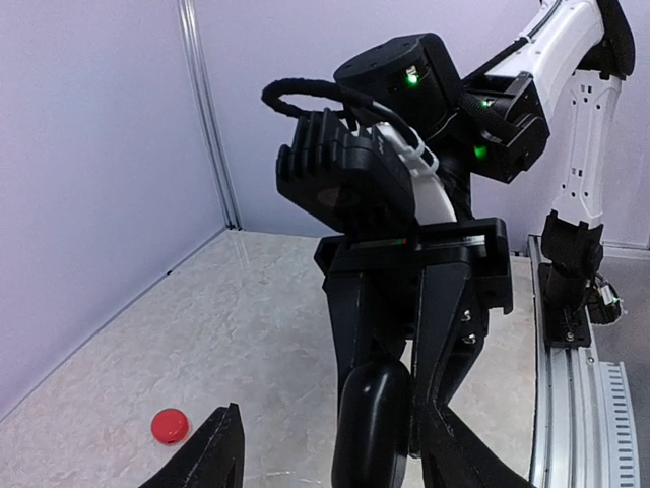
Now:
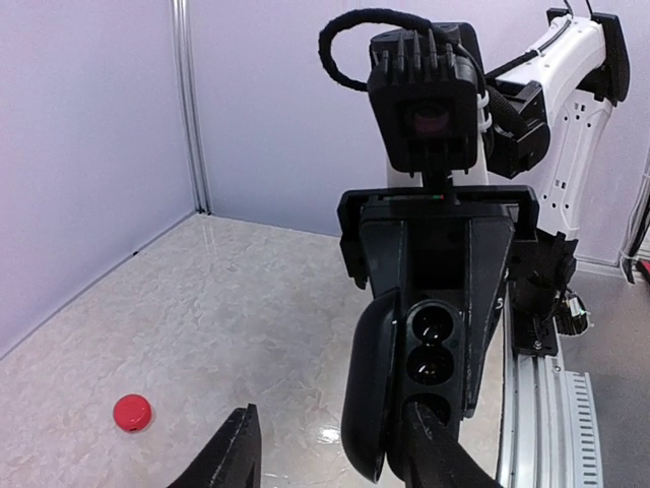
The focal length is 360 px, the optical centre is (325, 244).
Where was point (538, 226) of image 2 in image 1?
[561, 215]
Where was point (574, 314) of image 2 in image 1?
[607, 302]
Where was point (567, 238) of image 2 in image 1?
[590, 226]
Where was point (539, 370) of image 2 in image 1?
[573, 363]
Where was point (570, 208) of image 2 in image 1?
[590, 196]
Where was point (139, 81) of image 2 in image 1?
[158, 106]
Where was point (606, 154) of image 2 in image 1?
[627, 134]
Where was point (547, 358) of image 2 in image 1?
[581, 349]
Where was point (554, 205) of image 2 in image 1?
[573, 194]
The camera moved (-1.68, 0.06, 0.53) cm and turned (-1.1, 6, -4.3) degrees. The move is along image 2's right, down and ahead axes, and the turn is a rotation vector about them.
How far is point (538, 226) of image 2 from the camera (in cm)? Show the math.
Match in image 1: (561, 215)
Lens distortion: too large to triangulate
Depth by eye ≈ 41.3 cm
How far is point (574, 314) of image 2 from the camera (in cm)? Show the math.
Match in image 1: (607, 302)
Lens distortion: too large to triangulate
Depth by eye ≈ 48.0 cm
